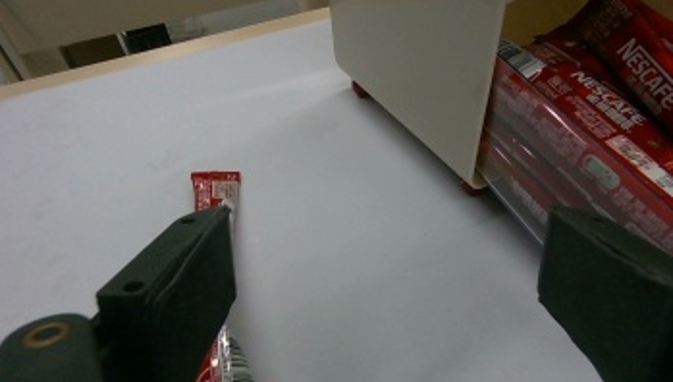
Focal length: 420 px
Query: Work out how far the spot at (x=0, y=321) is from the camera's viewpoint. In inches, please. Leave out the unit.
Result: 7.5
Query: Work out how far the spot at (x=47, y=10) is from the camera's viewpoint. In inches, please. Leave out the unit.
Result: 56.3
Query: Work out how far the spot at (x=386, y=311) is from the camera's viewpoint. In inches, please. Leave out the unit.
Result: 6.9
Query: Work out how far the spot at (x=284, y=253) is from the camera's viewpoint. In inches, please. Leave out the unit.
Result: 8.0
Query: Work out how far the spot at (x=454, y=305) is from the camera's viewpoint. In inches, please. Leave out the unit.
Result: 6.9
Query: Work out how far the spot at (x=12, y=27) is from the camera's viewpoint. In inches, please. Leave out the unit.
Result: 56.2
